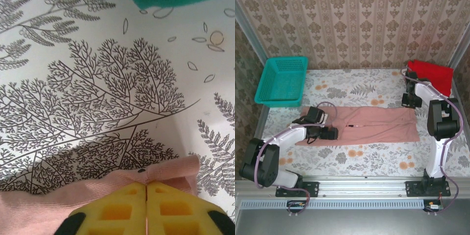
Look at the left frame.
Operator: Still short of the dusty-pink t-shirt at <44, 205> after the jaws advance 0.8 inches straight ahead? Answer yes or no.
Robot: no
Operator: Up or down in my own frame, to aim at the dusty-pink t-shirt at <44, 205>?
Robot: down
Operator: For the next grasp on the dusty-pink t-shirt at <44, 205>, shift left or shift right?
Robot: left
